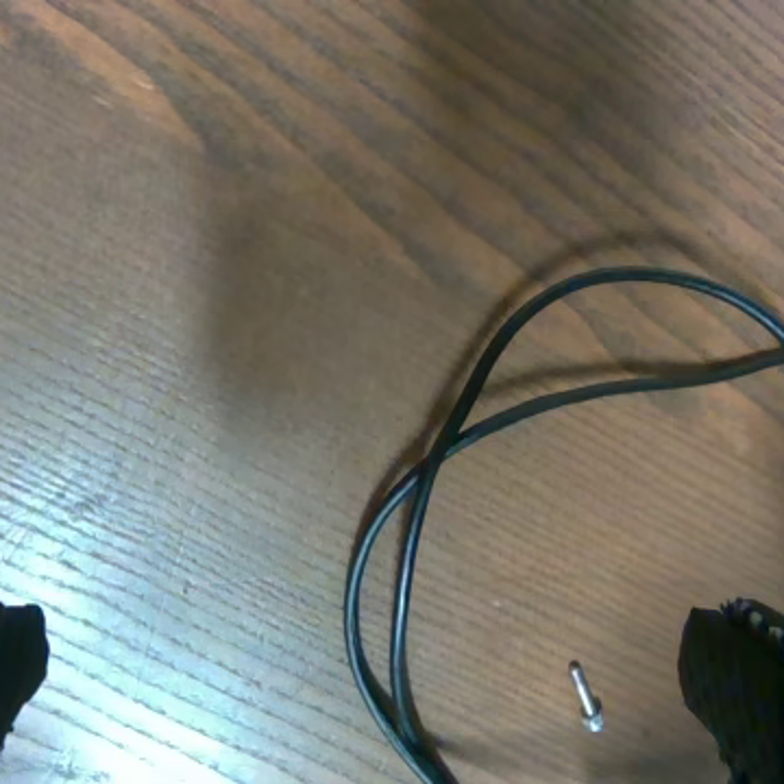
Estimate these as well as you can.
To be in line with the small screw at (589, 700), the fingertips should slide three inches to the right.
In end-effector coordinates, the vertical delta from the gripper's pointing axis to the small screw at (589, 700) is five inches down.
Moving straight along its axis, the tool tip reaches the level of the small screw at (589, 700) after four inches.
